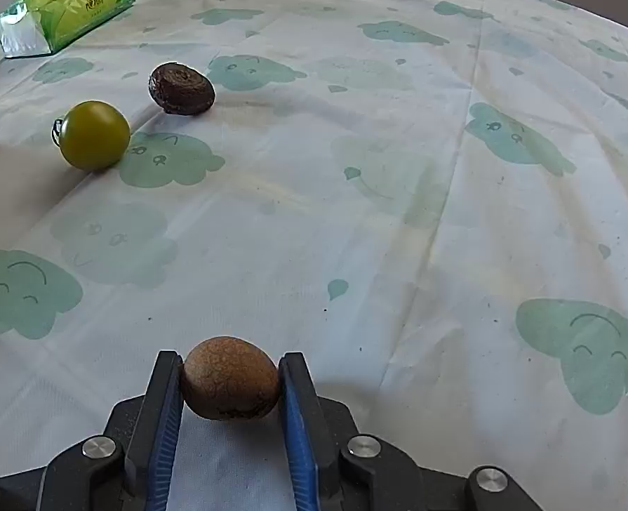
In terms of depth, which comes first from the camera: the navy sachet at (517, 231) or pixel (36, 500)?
I can't find the navy sachet in this picture.

Quick sanity check: pixel (405, 375) more than 6 cm out from the camera?
yes

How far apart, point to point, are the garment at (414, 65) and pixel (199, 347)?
I can't see the garment here.

Would pixel (333, 326) be farther from the viewpoint than pixel (327, 480)?
yes

At what distance from the camera does the small brown fruit at (230, 377) appear?
10.5 cm

